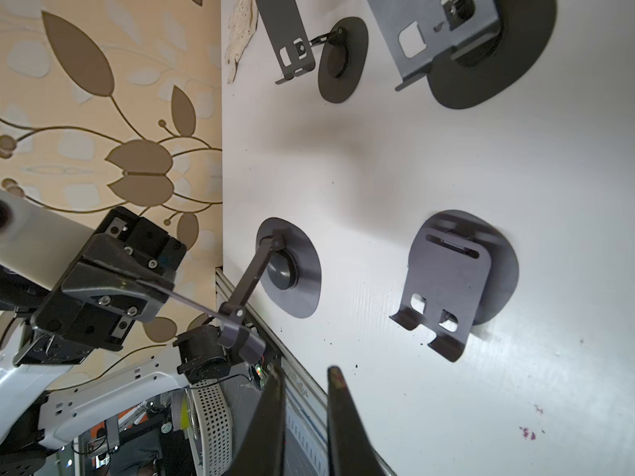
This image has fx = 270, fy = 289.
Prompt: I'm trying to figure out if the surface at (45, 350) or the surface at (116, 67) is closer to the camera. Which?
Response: The surface at (45, 350).

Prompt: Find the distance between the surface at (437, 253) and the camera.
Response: 21.9 cm.

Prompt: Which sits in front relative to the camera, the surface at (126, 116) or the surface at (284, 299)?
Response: The surface at (284, 299).

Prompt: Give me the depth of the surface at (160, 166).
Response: 66.0 cm.

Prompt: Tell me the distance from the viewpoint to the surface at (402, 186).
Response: 25.9 cm.

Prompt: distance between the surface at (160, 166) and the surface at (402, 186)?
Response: 64.0 cm.

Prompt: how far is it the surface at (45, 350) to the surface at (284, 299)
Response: 30.4 cm.

